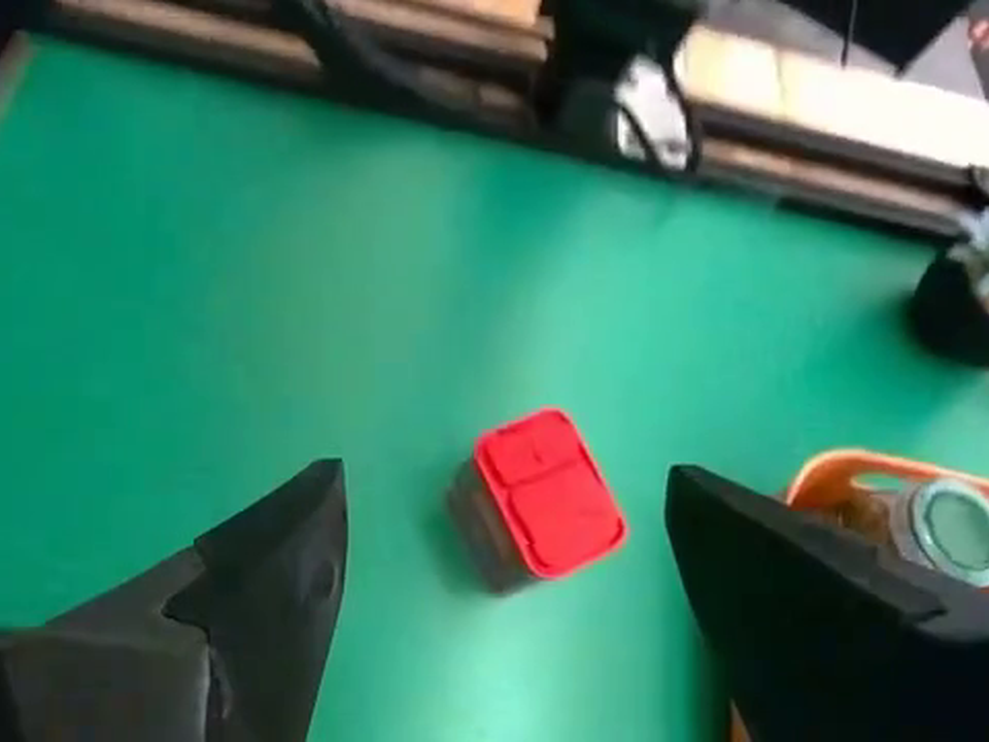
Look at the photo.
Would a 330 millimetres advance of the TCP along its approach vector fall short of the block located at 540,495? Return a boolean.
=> False
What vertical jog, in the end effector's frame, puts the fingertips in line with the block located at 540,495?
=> 88 millimetres down
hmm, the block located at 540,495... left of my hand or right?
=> Right
